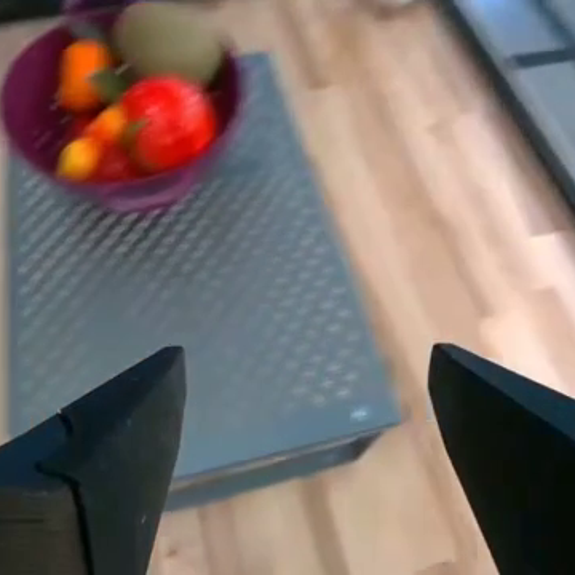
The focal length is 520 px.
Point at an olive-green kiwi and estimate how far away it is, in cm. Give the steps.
Location: (166, 37)
Opposite edges: (112, 32), (225, 49)
Size in the image = sqrt((225 - 112)**2 + (49 - 32)**2) = 114 px
Actual size ~ 7.6 cm
Distance = focal length * actual size / size in the image = 520 * 7.6 / 114 = 34.7 cm
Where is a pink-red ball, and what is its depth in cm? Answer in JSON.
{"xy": [166, 118], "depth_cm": 28.4}
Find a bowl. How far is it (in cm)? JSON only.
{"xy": [138, 182], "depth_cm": 28.3}
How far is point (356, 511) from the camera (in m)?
0.397
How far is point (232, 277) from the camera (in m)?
0.337
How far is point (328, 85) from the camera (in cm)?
61.3
